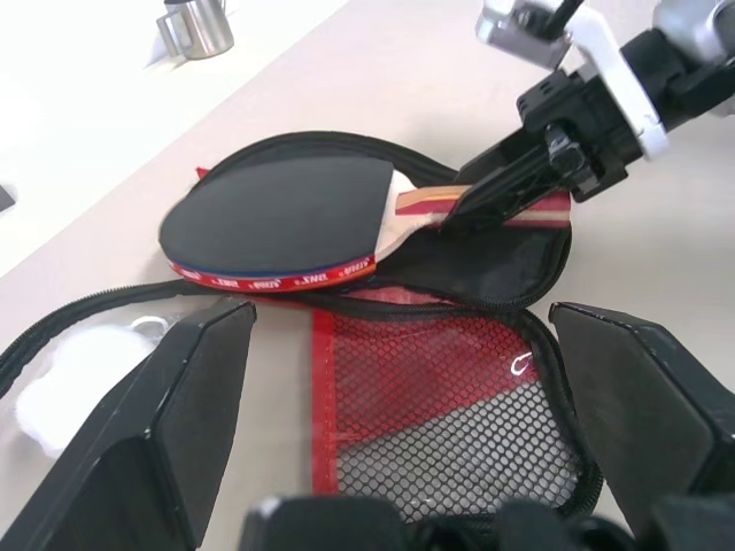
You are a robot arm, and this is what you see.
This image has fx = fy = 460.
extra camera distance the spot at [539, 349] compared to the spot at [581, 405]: 13 centimeters
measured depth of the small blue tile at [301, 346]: no small blue tile visible
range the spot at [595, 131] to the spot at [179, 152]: 36 centimeters
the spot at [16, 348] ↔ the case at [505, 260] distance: 25 centimeters
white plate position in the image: not in view
